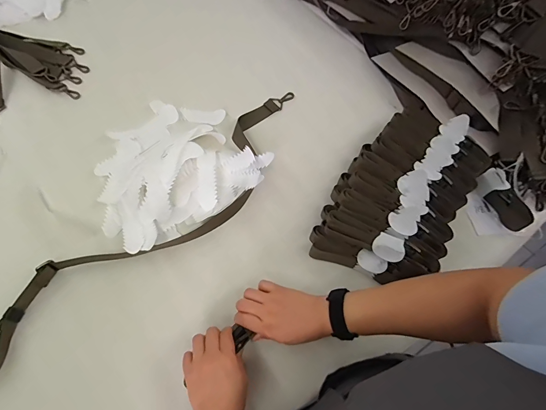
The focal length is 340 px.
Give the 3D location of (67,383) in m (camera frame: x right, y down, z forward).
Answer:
(-0.319, 0.276, 0.503)

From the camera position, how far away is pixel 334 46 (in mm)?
971

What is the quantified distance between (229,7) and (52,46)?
0.507 meters

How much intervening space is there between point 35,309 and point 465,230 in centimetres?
79.1

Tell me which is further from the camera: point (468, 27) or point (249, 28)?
point (249, 28)

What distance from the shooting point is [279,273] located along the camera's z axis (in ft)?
2.025

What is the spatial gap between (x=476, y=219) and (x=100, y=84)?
91.8 centimetres

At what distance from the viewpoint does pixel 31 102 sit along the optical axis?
0.766 m

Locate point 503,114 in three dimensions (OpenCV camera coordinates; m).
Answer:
(0.483, -0.190, 0.747)

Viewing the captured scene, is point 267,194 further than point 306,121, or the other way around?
point 306,121

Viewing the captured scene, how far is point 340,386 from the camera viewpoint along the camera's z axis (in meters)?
0.452

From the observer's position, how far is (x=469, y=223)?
2.246ft

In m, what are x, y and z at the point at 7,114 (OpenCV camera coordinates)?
(-0.619, -0.211, 0.747)

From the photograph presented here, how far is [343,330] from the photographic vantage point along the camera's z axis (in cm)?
47.2

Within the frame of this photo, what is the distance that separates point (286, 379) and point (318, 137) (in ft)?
1.671

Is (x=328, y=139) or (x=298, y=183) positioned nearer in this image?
(x=298, y=183)

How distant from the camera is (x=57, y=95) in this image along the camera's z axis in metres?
0.781

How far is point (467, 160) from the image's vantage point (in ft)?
2.236

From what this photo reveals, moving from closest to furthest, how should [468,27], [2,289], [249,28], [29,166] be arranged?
[2,289], [29,166], [468,27], [249,28]

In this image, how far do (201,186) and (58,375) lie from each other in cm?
39.0

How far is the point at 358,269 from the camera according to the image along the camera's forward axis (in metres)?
0.622

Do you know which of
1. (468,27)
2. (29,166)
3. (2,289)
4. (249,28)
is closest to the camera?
(2,289)

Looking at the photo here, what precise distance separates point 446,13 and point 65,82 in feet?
2.959
